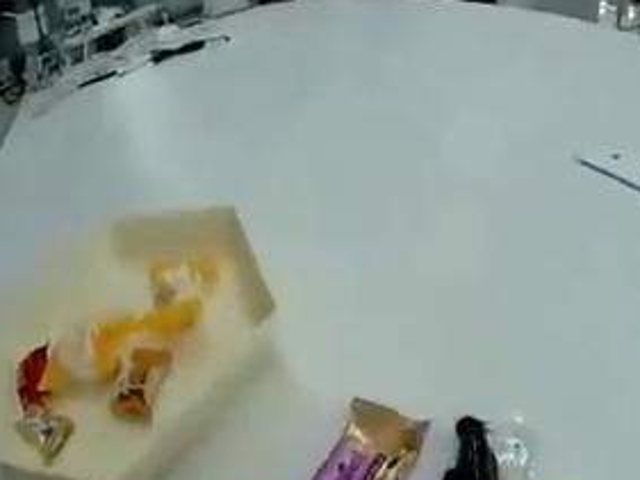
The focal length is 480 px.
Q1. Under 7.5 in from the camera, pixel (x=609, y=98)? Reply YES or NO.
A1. NO

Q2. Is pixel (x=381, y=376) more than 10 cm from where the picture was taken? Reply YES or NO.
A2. YES

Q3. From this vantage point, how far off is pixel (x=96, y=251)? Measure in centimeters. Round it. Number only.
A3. 34

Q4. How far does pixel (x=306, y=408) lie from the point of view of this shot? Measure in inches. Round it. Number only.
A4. 9

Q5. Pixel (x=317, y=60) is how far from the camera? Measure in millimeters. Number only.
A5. 755

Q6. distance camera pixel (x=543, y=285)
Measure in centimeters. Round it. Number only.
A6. 25

